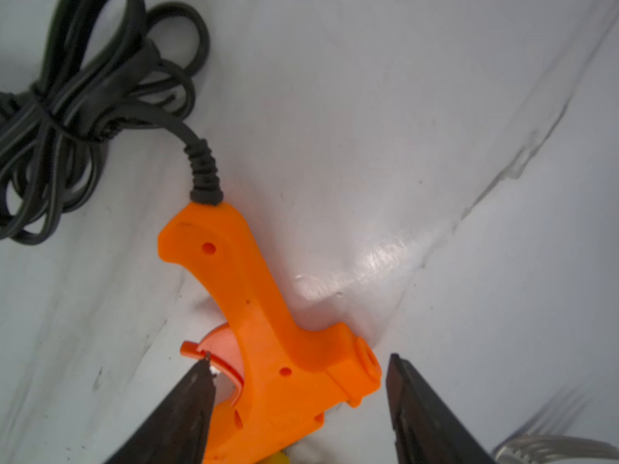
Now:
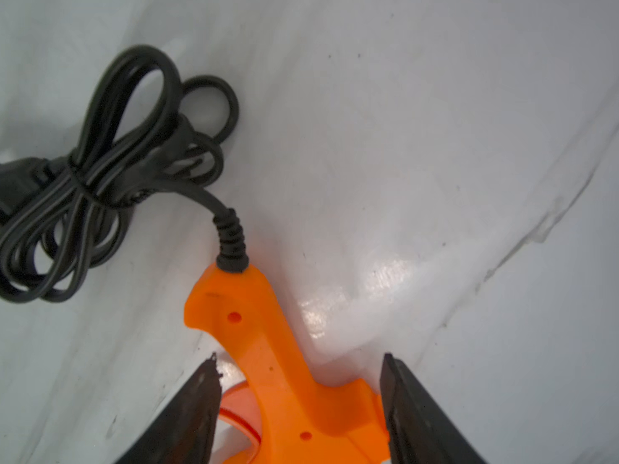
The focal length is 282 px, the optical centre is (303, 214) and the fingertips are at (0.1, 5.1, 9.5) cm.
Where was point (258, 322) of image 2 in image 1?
[233, 254]
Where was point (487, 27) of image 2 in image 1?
out of view
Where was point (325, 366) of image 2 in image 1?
[305, 310]
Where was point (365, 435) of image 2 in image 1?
[344, 371]
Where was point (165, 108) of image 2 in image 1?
[129, 27]
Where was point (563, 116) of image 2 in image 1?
[539, 43]
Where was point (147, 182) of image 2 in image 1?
[112, 105]
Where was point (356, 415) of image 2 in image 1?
[335, 352]
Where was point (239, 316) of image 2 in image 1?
[214, 246]
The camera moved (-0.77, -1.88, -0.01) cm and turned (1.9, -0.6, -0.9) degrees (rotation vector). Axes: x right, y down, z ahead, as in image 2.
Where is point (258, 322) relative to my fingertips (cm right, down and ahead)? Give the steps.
In image 1: (233, 254)
Lens distortion: small
Without the rotation = (233, 254) rotated by (-1.9, 0.6, 0.9) degrees = (235, 262)
Disparity in y = 262 - 322 = -60 px
Pixels from centre = 262 - 214 = 48 px
Depth = (focal length * move down - pixels from centre * move ahead) / disparity = (282 * (-1.88) - 48 * (-0.01)) / (-60) = (-530.16 - (-0.48)) / (-60) = -529.68 / (-60) = 8.8 cm
Right of the camera ≈ -1.4 cm
Down from the camera ≈ 3.1 cm
From the fingertips = (right, down, depth) - fingertips = (-1.4, 3.1, 8.8) - (0.1, 5.1, 9.5) = (-1.5, -2.0, -0.7) cm
Between the fingers? no
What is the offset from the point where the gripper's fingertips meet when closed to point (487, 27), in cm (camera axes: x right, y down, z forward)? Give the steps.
In image 1: out of view, so can't triangulate
Depth ≈ 9.2 cm
Right of the camera ≈ 6.1 cm
Down from the camera ≈ -5.7 cm
From the fingertips = (right, down, depth) - fingertips = (6.1, -5.7, 9.2) - (0.1, 5.1, 9.5) = (6.0, -10.8, -0.3) cm
Between the fingers? no
